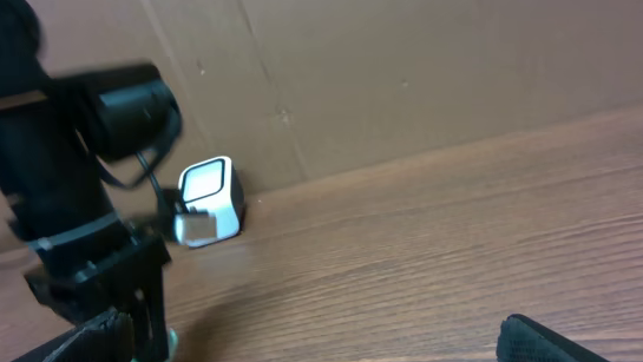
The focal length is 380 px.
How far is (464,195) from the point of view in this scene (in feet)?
1.535

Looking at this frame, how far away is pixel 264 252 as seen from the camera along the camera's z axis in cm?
49.2

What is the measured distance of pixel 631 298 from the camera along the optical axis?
277 millimetres

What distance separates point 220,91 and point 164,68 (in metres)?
0.094

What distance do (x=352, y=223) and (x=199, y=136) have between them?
32.5 centimetres

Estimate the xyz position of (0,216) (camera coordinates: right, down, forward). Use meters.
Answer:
(-0.705, 0.078, 0.821)

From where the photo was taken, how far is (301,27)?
1.807 ft

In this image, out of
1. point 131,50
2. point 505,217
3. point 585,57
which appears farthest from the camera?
point 131,50

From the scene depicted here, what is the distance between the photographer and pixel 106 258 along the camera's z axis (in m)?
0.257

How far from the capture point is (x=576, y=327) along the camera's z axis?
27.1 centimetres

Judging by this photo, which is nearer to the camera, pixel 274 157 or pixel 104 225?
pixel 104 225

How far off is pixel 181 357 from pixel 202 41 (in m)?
0.440

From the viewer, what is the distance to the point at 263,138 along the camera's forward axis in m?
0.640

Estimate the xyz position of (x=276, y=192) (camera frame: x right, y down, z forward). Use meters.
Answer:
(-0.077, 0.021, 0.656)

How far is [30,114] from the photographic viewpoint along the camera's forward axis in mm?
232

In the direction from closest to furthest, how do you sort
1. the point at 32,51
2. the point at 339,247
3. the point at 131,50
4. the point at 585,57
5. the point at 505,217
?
the point at 32,51
the point at 505,217
the point at 339,247
the point at 585,57
the point at 131,50

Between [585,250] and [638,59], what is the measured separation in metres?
0.340

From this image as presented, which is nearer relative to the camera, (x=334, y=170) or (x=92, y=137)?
(x=92, y=137)

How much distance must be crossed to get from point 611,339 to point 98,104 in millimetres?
375

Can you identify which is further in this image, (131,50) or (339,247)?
(131,50)

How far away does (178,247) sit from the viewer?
0.585m

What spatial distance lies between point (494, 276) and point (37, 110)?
36.8cm

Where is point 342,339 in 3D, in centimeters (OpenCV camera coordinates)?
(1.8, 13.7, 32.6)
